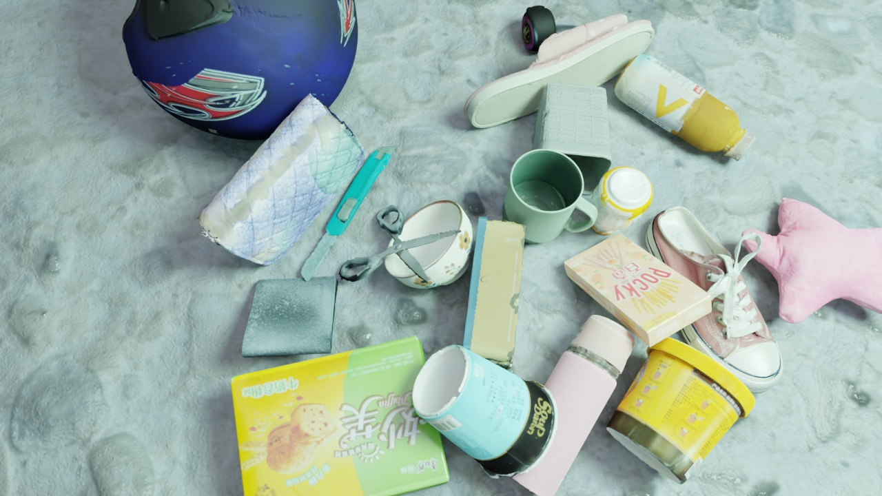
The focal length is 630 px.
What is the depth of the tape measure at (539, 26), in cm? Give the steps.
Opposite edges: (535, 5), (535, 52)
Real size across the line of sight ≈ 6.5 cm
Size in pixels = 52 − 5 = 47 px
Distance = focal length × real size / size in pixels = 630 × 6.5 / 47 = 87.1 cm
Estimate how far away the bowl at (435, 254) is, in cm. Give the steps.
Opposite edges: (384, 259), (469, 258)
Real size across the line of sight ≈ 10.0 cm
Size in pixels = √((469 − 384)² + (259 − 258)²) = 85 px
Distance = focal length × real size / size in pixels = 630 × 10.0 / 85 = 74.1 cm
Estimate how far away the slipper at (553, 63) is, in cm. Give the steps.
Opposite edges: (464, 106), (653, 30)
Real size across the line of sight ≈ 26.9 cm
Size in pixels = √((653 − 464)² + (106 − 30)²) = 204 px
Distance = focal length × real size / size in pixels = 630 × 26.9 / 204 = 83.1 cm
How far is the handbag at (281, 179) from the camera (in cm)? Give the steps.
Opposite edges: (342, 122), (227, 250)
Real size across the line of sight ≈ 20.0 cm
Size in pixels = √((342 − 227)² + (250 − 122)²) = 172 px
Distance = focal length × real size / size in pixels = 630 × 20.0 / 172 = 73.3 cm
